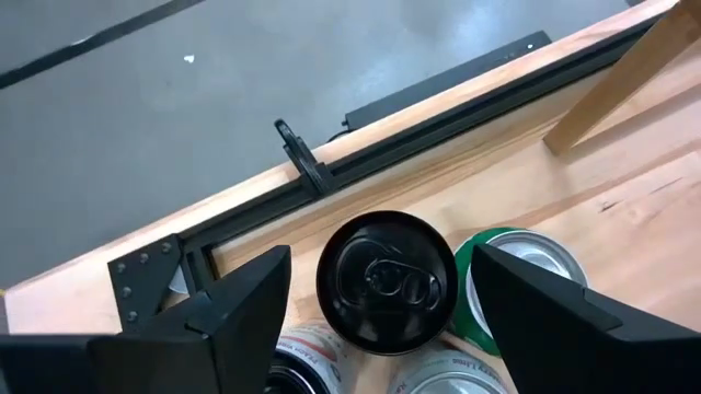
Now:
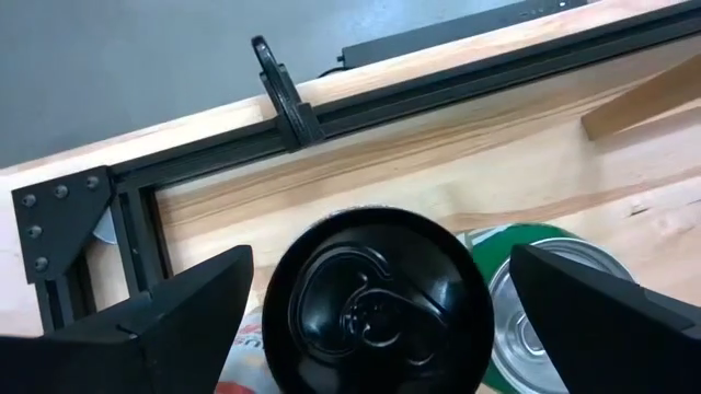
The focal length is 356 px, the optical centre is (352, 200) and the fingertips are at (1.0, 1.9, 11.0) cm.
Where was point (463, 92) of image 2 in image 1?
[444, 134]
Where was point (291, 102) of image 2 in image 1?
[310, 163]
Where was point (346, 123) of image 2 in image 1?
[355, 172]
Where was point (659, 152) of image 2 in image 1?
[614, 156]
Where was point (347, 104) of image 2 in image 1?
[354, 158]
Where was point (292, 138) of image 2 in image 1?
[314, 191]
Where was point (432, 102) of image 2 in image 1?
[420, 146]
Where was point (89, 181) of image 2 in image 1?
[164, 246]
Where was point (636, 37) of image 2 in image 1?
[567, 73]
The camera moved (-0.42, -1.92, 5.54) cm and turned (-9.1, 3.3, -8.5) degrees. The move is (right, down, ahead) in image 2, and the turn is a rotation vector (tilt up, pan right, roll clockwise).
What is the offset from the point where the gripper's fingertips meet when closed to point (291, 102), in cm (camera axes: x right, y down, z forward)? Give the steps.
Match in image 1: (310, 163)
Lens distortion: small
Corrected for the turn = (310, 163) rotated by (9.1, -3.3, 8.5) degrees = (298, 96)
Disparity in x = 298 - 291 = 7 px, too small to triangulate
Depth by eye ≈ 21.2 cm
Right of the camera = (x - centre x) * depth / focal length = (291 - 352) * 21.2 / 356 = -3.6 cm
Down from the camera = (y - centre y) * depth / focal length = (102 - 200) * 21.2 / 356 = -5.8 cm
From the fingertips = (right, down, depth) - fingertips = (-3.6, -5.8, 21.2) - (1.0, 1.9, 11.0) = (-4.6, -7.7, 10.2) cm
Would closing now pinch that exact spot? no
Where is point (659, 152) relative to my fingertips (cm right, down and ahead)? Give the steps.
Match in image 1: (614, 156)
Lens distortion: small
Corrected for the turn = (614, 156) rotated by (9.1, -3.3, 8.5) degrees = (597, 138)
Disparity in x = 597 - 659 = -62 px
Pixels from centre = 597 - 352 = 245 px
Depth = (focal length * move right - pixels from centre * move ahead) / disparity = (356 * (-0.42) - 245 * 5.54) / (-62) = (-149.52 - 1357.3) / (-62) = -1506.82 / (-62) = 24.3 cm
Right of the camera ≈ 21.3 cm
Down from the camera ≈ -3.3 cm
From the fingertips = (right, down, depth) - fingertips = (21.3, -3.3, 24.3) - (1.0, 1.9, 11.0) = (20.3, -5.2, 13.3) cm
Would closing now pinch that exact spot? no
